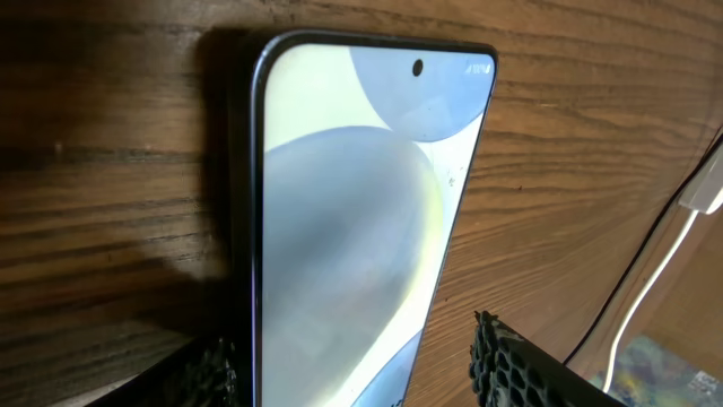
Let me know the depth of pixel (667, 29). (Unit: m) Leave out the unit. 0.17
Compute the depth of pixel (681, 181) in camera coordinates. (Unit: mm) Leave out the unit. 338
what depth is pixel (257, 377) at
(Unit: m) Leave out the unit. 0.09
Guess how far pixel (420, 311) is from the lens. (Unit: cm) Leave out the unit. 13
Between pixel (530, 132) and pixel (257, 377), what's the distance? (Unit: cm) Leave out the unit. 13
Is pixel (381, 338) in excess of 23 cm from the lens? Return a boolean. False
